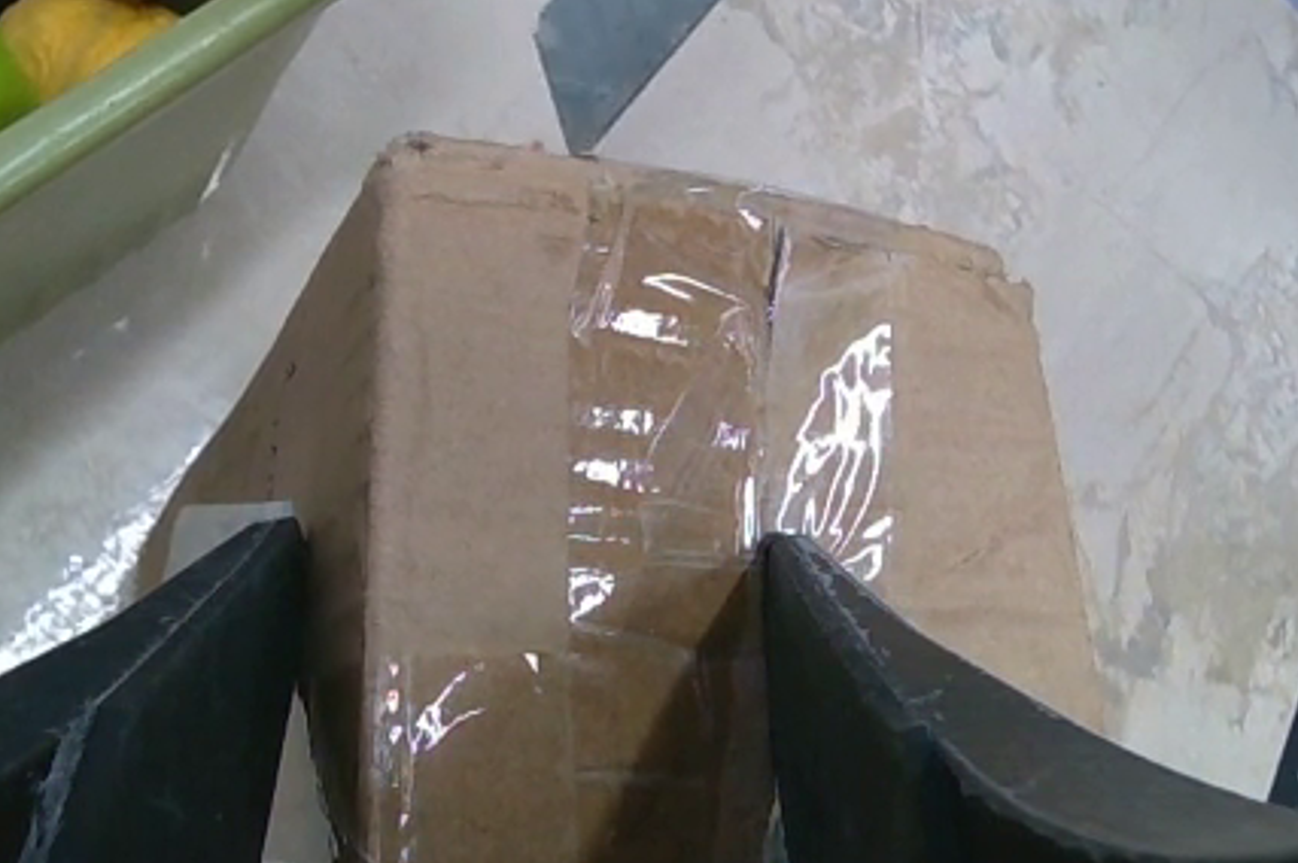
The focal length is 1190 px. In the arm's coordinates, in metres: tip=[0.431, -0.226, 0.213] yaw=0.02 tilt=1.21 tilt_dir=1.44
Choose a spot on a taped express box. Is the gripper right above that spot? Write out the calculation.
Taped express box: pixel (603, 533)
Where the gripper would land: (528, 555)
Offset right in the picture ~ 0.002 m
Offset up in the picture ~ -0.001 m
Picture right, in the arm's axes = (cos(yaw), sin(yaw)) = (cos(0.02), sin(0.02)) = (1.000, 0.020)
Picture up, in the arm's axes = (-sin(yaw), cos(yaw)) = (-0.020, 1.000)
Move = offset right * picture right + offset up * picture up = 0.002 * (1.000, 0.020) + (-0.001) * (-0.020, 1.000) = (0.002, -0.001) m
Goal = tip + move = (0.431, -0.226) + (0.002, -0.001) = (0.433, -0.227) m
Distance to move = sqrt(0.002**2 + (-0.001)**2) = 0.002 m
Lined up (within 0.02 m)? 0.002 < 0.02, so yes
